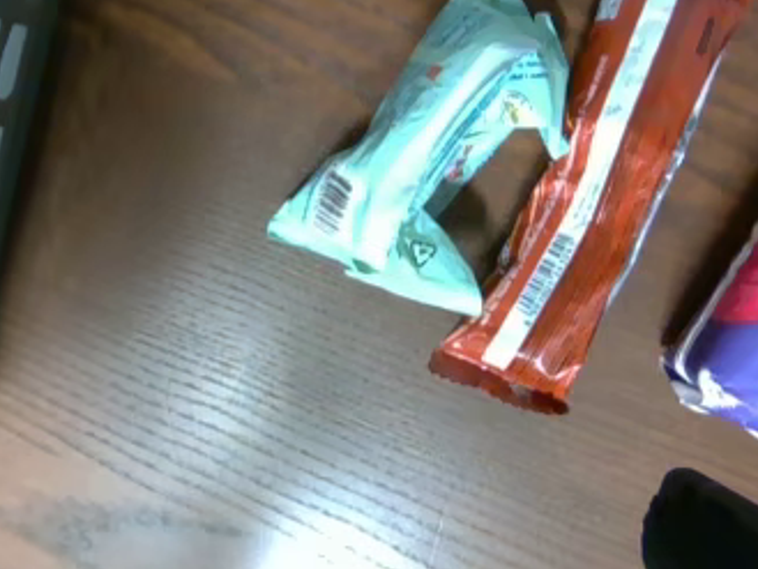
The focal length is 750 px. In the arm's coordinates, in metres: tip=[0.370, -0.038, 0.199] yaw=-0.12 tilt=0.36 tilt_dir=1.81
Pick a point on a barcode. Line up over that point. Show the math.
Barcode: at (332, 187)
Going straight down, the gripper lands at: (351, 271)
Offset right in the image ≈ -0.006 m
Offset up in the image ≈ 0.035 m
Image right, in the arm's axes = (cos(yaw), sin(yaw)) = (cos(-0.12), sin(-0.12)) = (0.993, -0.120)
Image up, in the arm's axes = (-sin(yaw), cos(yaw)) = (0.120, 0.993)
Move = offset right × image right + offset up × image up = -0.006 × (0.993, -0.120) + 0.035 × (0.120, 0.993) = (-0.002, 0.035) m
New position = tip + move = (0.370, -0.038) + (-0.002, 0.035) = (0.368, -0.003) m
Length of the move = √((-0.002)² + 0.035²) = 0.035 m
Lined up already (within 0.02 m)? 0.035 ≥ 0.02, so no
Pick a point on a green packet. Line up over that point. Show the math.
Green packet: at (480, 84)
Going straight down, the gripper lands at: (351, 271)
Offset right in the image ≈ 0.042 m
Offset up in the image ≈ 0.069 m
Image right, in the arm's axes = (cos(yaw), sin(yaw)) = (cos(-0.12), sin(-0.12)) = (0.993, -0.120)
Image up, in the arm's axes = (-sin(yaw), cos(yaw)) = (0.120, 0.993)
Move = offset right × image right + offset up × image up = 0.042 × (0.993, -0.120) + 0.069 × (0.120, 0.993) = (0.050, 0.063) m
New position = tip + move = (0.370, -0.038) + (0.050, 0.063) = (0.420, 0.025) m
Length of the move = √(0.050² + 0.063²) = 0.080 m
Lined up already (within 0.02 m)? 0.080 ≥ 0.02, so no
